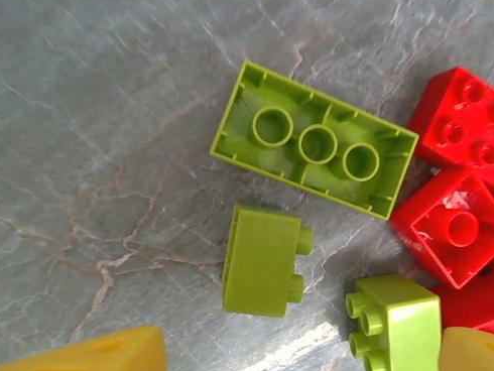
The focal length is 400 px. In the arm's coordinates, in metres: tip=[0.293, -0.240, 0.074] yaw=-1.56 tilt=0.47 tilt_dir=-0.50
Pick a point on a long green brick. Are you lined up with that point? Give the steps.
Long green brick: pixel (315, 140)
Spot straight below the gripper: (279, 307)
Gap right in the picture: about 0.016 m
Gap up in the picture: about 0.053 m
Picture right, in the arm's axes = (cos(yaw), sin(yaw)) = (cos(-1.56), sin(-1.56)) = (0.011, -1.000)
Picture up, in the arm's axes = (-sin(yaw), cos(yaw)) = (1.000, 0.011)
Move = gap right * picture right + gap up * picture up = 0.016 * (0.011, -1.000) + 0.053 * (1.000, 0.011) = (0.053, -0.015) m
Target = tip + move = (0.293, -0.240) + (0.053, -0.015) = (0.346, -0.255) m
Distance to move = sqrt(0.053^2 + (-0.015)^2) = 0.055 m
Lined up (within 0.02 m)? 0.055 >= 0.02, so no
